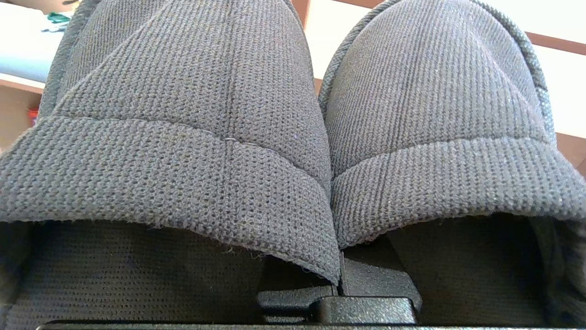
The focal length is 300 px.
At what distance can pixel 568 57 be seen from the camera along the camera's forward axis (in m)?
0.539

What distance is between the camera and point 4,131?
2.831 feet

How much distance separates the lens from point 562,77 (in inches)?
21.96

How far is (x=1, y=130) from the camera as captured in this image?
85.4 centimetres

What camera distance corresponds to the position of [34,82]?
0.731 metres

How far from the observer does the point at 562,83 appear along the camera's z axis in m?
0.563

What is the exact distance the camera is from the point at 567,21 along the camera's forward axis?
1.754ft

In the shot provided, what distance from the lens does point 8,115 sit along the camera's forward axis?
86.0 cm
